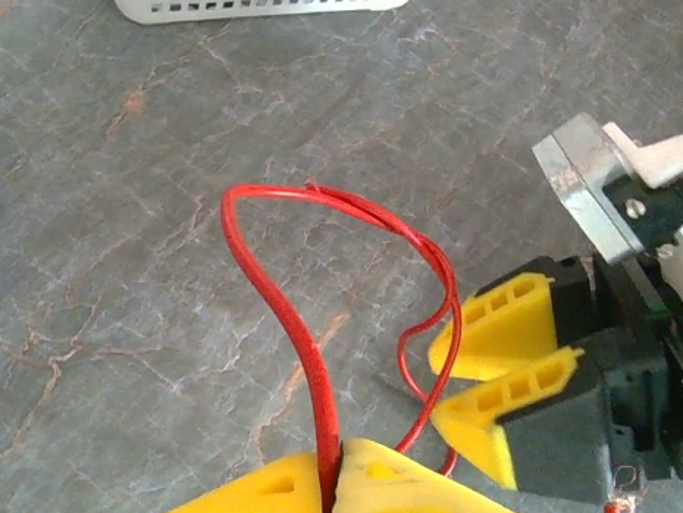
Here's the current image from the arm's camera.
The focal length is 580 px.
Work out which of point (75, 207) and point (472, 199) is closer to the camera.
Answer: point (75, 207)
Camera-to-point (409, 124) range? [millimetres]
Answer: 362
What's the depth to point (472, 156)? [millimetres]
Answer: 362
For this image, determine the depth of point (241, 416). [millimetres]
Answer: 258
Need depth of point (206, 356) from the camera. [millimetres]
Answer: 266
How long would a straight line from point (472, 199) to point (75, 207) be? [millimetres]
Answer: 220
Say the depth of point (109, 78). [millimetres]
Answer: 325
